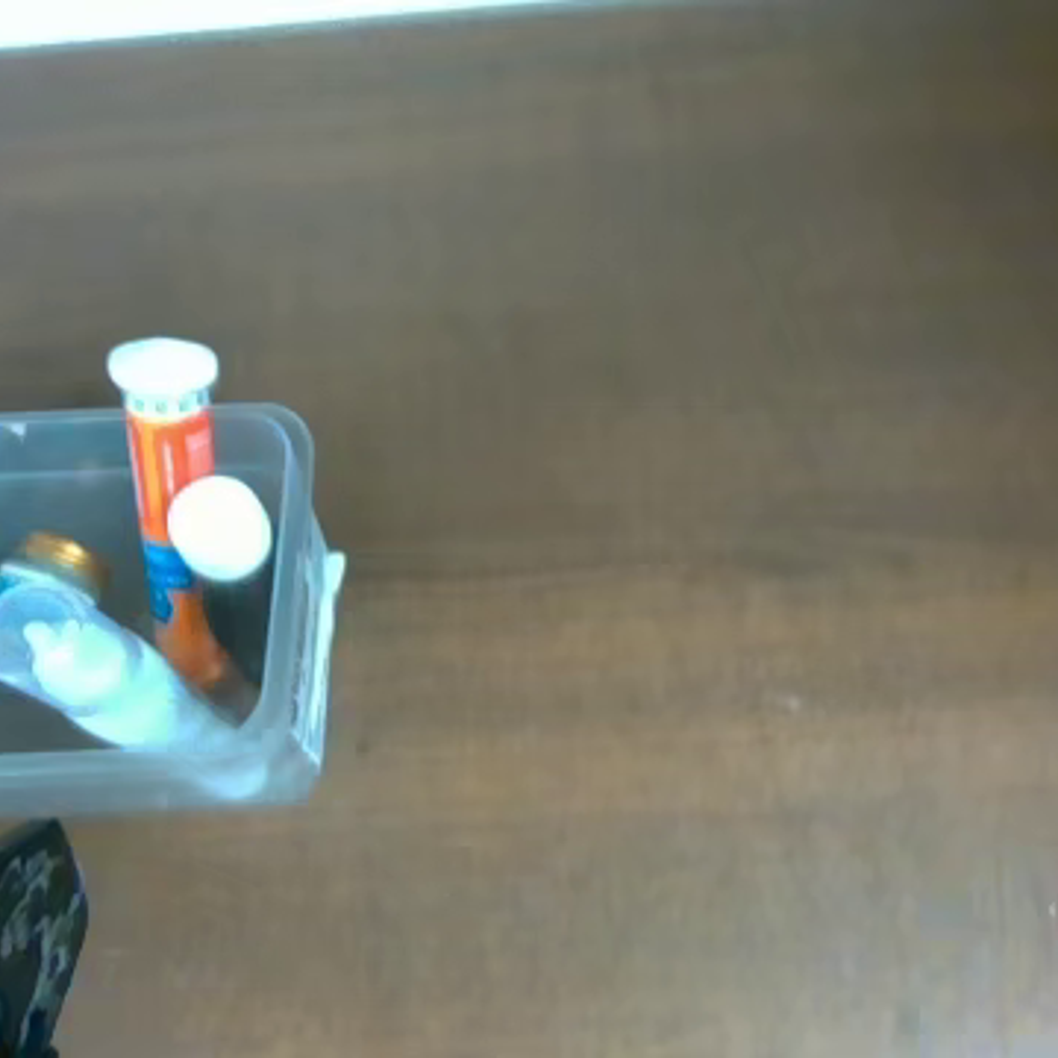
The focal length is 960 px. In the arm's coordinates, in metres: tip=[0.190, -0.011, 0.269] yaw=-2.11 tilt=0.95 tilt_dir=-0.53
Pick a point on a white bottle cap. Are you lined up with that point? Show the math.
White bottle cap: pixel (221, 530)
Spot straight below the gripper: (555, 1013)
Error right in the image ≈ -0.106 m
Error up in the image ≈ 0.135 m
Image right, in the arm's axes = (cos(yaw), sin(yaw)) = (cos(-2.11), sin(-2.11)) = (-0.513, -0.858)
Image up, in the arm's axes = (-sin(yaw), cos(yaw)) = (0.858, -0.513)
Move = error right · image right + error up · image up = -0.106 · (-0.513, -0.858) + 0.135 · (0.858, -0.513) = (0.170, 0.022) m
Goal = tip + move = (0.190, -0.011) + (0.170, 0.022) = (0.360, 0.011) m
Distance to move = √(0.170² + 0.022²) = 0.171 m
Lined up (within 0.02 m)? 0.171 ≥ 0.02, so no
